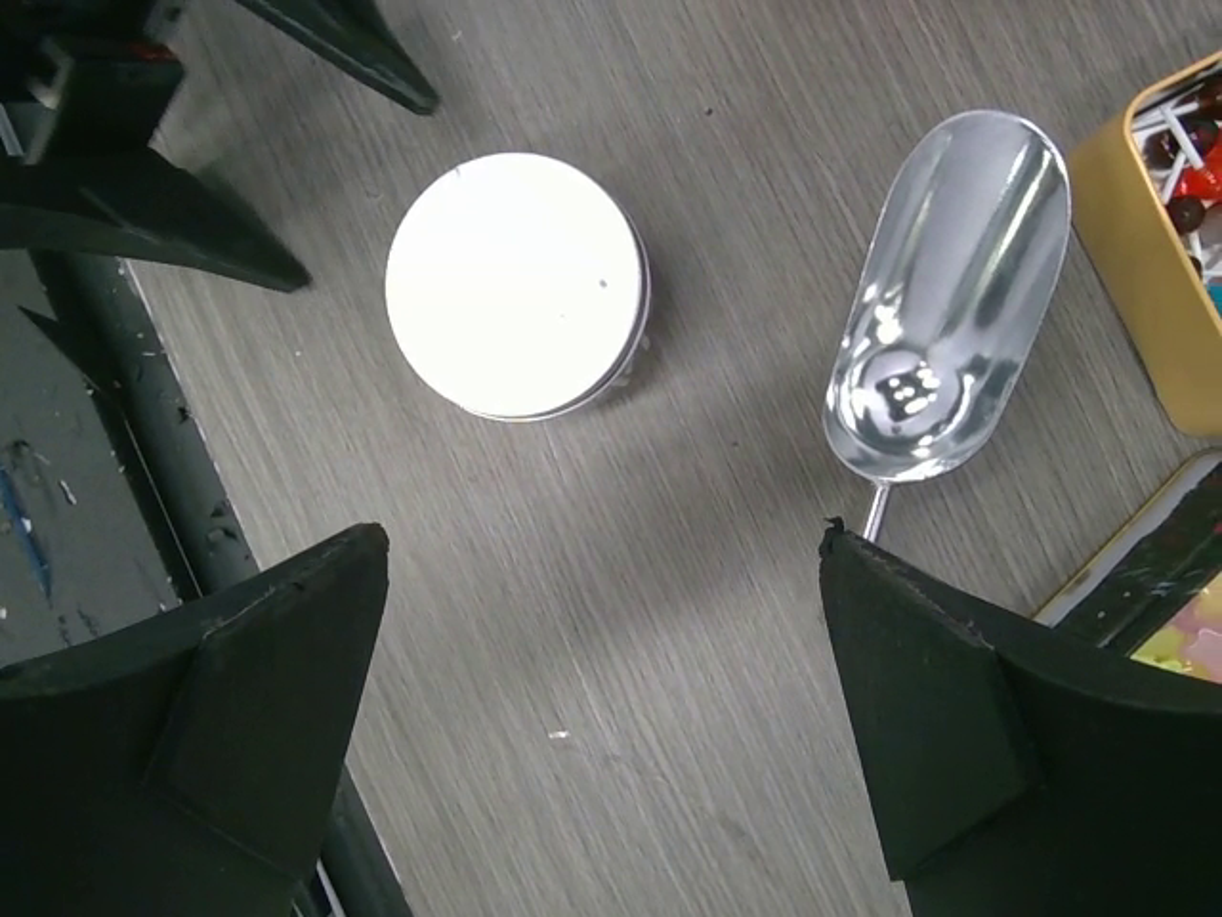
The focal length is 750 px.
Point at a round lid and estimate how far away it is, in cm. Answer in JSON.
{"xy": [516, 272], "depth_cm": 22.9}
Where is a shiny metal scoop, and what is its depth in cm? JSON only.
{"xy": [961, 272], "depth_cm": 22.4}
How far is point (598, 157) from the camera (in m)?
0.288
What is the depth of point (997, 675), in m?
0.081
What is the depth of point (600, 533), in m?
0.298
